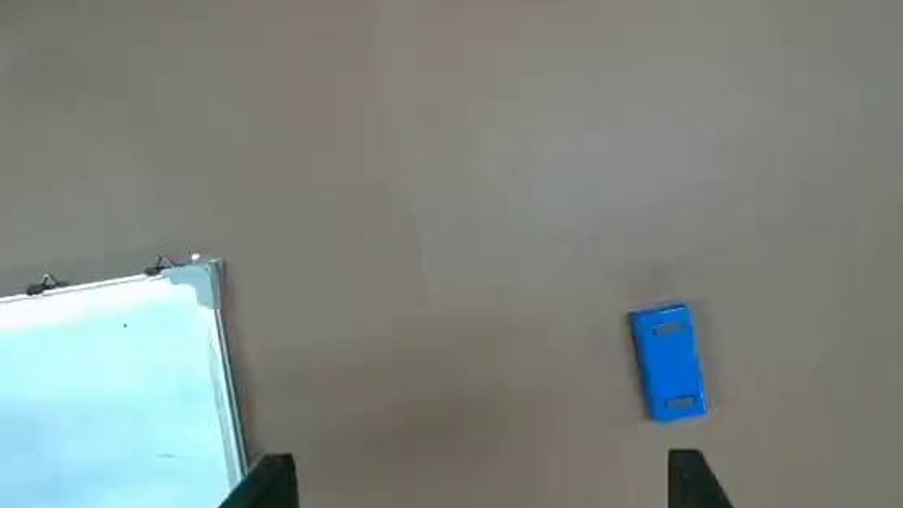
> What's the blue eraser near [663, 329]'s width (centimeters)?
Roughly 5.6 cm.
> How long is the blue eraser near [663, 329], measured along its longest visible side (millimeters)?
That's around 110 mm.
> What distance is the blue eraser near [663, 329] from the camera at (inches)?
Depth: 23.7 in.
